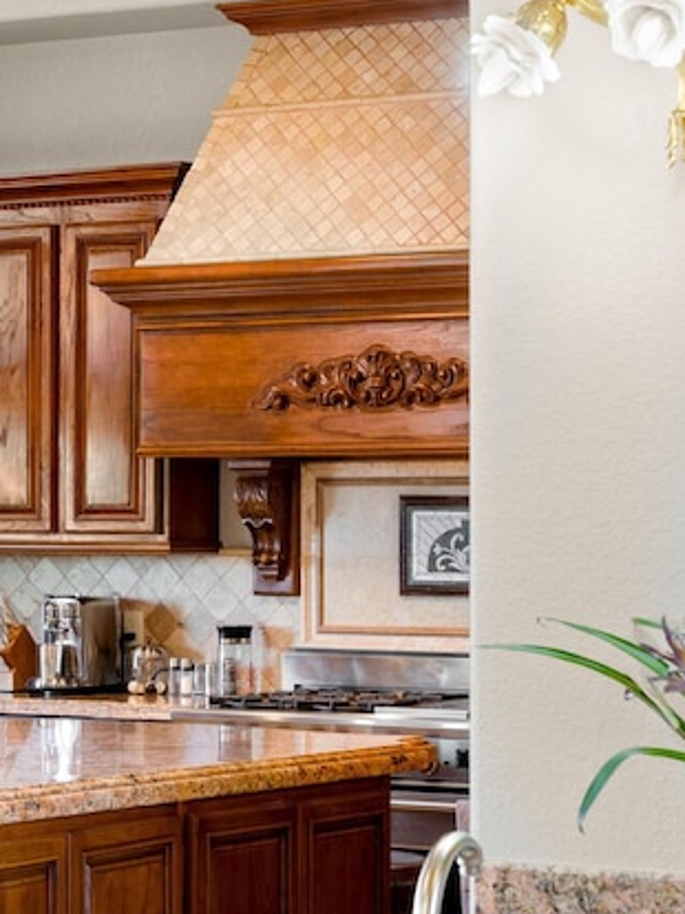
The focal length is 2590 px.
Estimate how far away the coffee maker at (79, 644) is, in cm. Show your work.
Opposite edges: (79, 595), (79, 692)
Actual span ≈ 27.2 cm
Apparent span = 692 − 595 = 97 px
Depth = focal length × actual span / apparent span = 2590 × 27.2 / 97 = 726.3 cm
